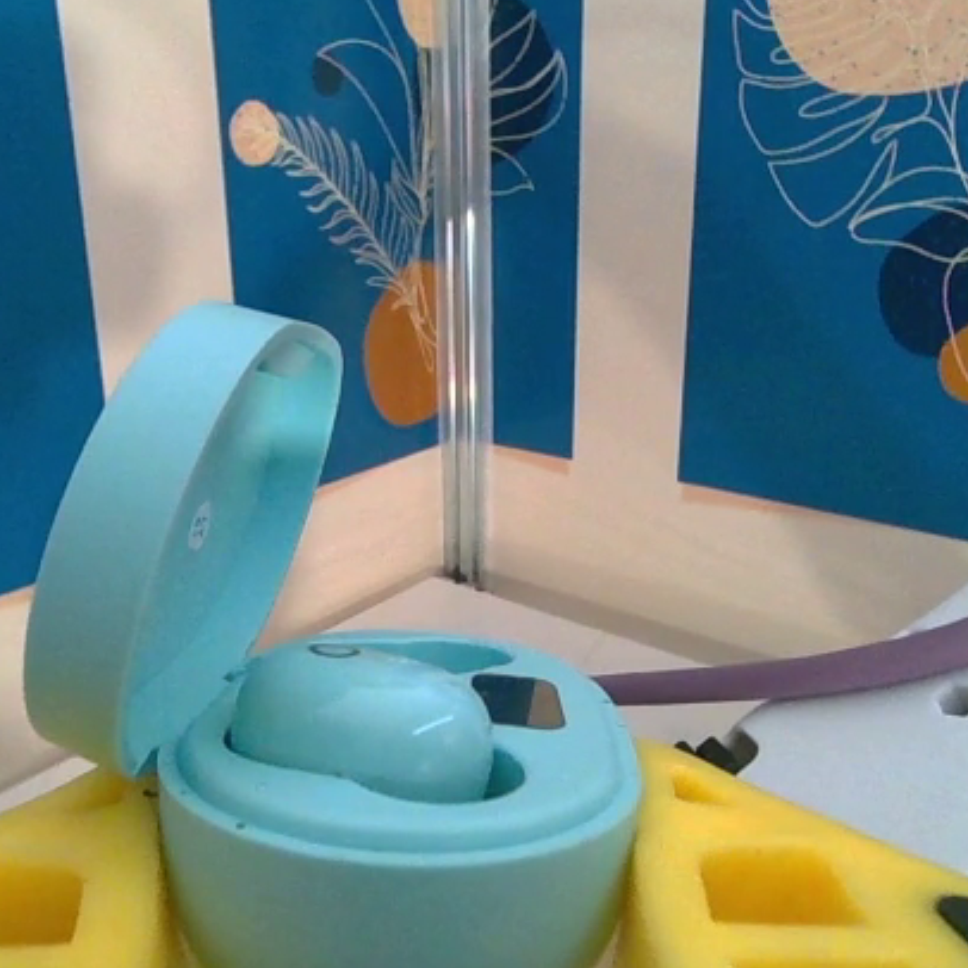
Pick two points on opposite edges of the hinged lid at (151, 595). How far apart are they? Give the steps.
Physical size ~ 3.7 cm
Edges: (89, 756), (260, 314)
Size in pixels = sqrt((260 - 89)**2 + (756 - 314)**2) = 474 px
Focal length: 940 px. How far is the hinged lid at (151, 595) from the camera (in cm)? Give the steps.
Distance from the camera = focal length * physical size / size in pixels = 940 * 3.7 / 474 = 7.3 cm
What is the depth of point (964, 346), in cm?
66.6
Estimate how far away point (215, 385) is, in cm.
7.2
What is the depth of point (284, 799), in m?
0.065
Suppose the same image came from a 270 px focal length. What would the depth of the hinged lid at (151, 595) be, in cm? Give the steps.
Distance from the camera = focal length * physical size / size in pixels = 270 * 3.7 / 474 = 2.1 cm
